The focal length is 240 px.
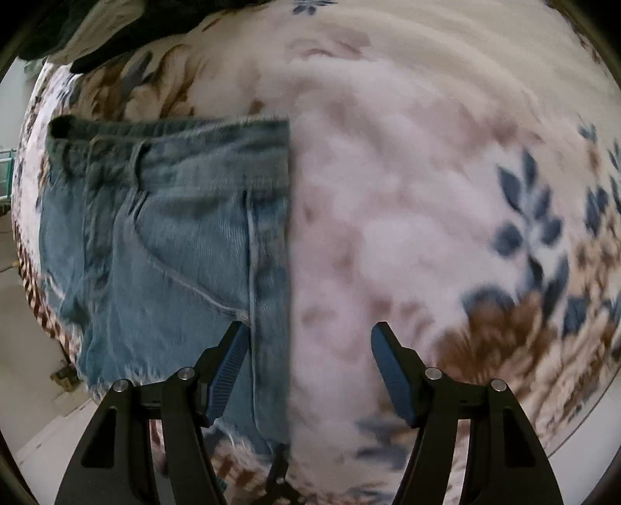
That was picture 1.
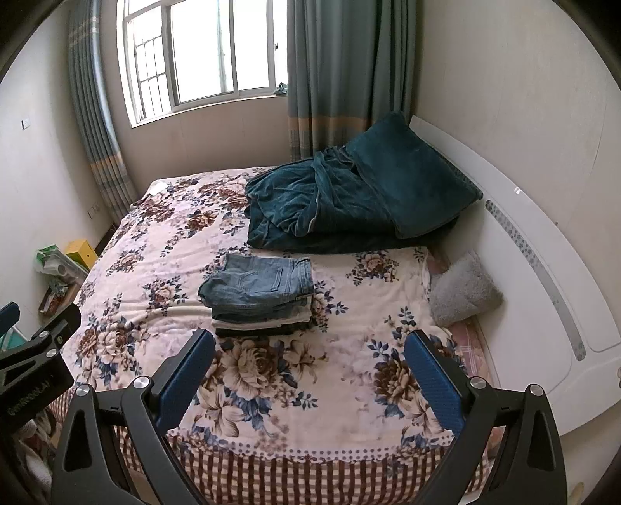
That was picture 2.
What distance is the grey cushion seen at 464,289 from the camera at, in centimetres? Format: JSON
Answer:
{"answer_cm": 69.7}
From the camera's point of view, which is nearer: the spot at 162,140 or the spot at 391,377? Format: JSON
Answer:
{"answer": "spot at 391,377"}
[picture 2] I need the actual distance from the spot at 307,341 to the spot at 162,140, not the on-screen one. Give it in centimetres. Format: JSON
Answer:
{"answer_cm": 187.8}
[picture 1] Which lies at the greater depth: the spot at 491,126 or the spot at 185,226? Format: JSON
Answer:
{"answer": "spot at 185,226"}
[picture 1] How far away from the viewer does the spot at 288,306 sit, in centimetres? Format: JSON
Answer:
{"answer_cm": 12.6}
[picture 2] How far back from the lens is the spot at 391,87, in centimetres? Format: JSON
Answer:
{"answer_cm": 116.8}
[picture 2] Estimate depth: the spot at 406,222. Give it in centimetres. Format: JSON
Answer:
{"answer_cm": 89.0}
